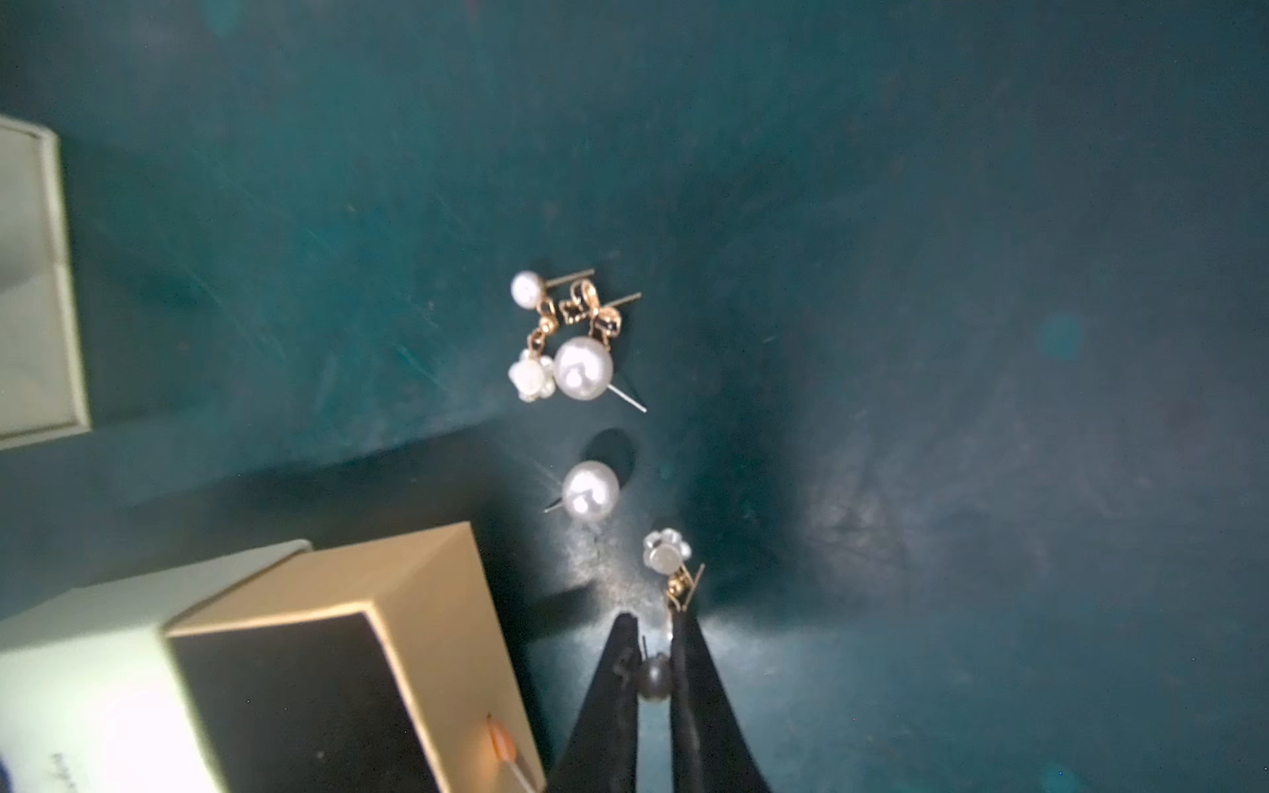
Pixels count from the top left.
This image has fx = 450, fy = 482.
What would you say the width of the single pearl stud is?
about 0.6 inches
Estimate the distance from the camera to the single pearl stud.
about 5.1 inches
